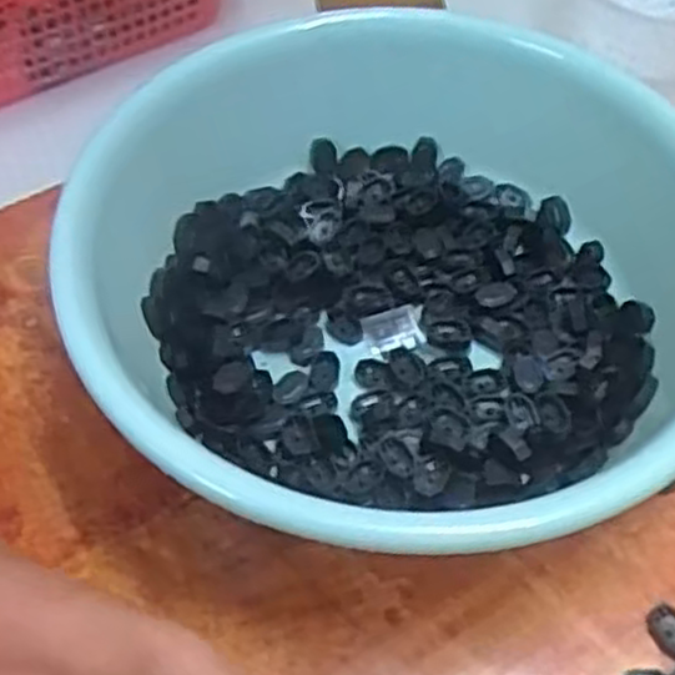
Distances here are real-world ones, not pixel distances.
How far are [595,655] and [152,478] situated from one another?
0.213 meters

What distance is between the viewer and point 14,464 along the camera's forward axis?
0.446 meters

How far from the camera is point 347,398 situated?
0.465m

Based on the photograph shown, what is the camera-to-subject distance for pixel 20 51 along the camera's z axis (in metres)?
0.591

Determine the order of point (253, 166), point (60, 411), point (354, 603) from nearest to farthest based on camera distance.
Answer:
point (354, 603), point (60, 411), point (253, 166)

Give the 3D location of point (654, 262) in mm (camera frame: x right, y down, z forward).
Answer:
(160, -38, 471)

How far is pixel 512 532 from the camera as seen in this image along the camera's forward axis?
328 mm

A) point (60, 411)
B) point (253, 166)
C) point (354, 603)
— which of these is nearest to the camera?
point (354, 603)

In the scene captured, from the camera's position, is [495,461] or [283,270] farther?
[283,270]

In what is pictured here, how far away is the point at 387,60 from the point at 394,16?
0.023 m

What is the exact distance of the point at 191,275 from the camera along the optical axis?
1.579 ft

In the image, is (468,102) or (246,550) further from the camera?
(468,102)

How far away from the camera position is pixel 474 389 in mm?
464

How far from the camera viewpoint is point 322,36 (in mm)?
499

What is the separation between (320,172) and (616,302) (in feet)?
0.588

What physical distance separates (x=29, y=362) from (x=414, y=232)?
21.5 centimetres

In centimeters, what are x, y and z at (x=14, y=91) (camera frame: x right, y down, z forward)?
(-21.3, -16.2, 61.8)

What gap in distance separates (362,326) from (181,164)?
124 mm

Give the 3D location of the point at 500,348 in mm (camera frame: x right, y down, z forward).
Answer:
(83, 6, 478)

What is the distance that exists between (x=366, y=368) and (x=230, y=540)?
10.9 centimetres

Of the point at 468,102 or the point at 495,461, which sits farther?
the point at 468,102

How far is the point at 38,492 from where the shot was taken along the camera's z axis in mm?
439

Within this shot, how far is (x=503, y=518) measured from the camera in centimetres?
33.1
